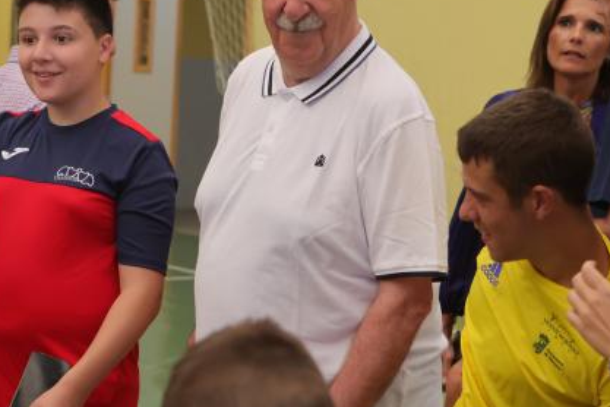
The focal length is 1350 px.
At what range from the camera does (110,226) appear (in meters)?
3.11

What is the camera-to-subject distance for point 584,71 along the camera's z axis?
14.0 feet

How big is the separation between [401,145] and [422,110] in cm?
11

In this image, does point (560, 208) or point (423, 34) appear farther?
point (423, 34)

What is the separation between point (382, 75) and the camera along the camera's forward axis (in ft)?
9.09

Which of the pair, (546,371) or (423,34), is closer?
(546,371)

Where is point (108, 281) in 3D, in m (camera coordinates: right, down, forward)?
(-0.45, 0.18, 3.10)

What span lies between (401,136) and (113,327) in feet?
2.56

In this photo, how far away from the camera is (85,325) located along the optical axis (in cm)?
308

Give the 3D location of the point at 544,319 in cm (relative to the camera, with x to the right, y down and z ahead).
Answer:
(44, 21, 246)

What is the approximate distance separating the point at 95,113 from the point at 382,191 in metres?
0.88

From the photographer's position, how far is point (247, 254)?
2757mm

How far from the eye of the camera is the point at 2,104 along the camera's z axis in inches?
156

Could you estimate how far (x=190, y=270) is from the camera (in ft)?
33.0

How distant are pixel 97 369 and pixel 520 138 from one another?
107 cm

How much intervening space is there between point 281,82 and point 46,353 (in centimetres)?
83

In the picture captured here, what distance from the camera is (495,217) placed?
98.3 inches

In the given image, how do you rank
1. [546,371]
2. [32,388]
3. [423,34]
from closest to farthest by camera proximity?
1. [546,371]
2. [32,388]
3. [423,34]

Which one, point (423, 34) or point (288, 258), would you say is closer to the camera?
point (288, 258)

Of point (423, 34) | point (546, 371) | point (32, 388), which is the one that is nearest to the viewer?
point (546, 371)

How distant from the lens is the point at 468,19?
9.37 m

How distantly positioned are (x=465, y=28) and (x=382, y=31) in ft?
2.53

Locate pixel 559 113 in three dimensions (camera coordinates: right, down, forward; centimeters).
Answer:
(48, -17, 254)
